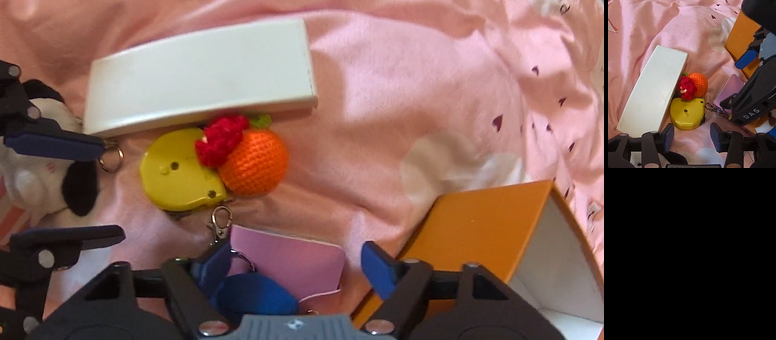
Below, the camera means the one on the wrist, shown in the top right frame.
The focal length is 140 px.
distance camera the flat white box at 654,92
20 cm
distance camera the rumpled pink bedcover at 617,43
25 cm
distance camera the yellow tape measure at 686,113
20 cm
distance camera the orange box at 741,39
27 cm
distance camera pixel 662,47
23 cm
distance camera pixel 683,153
18 cm
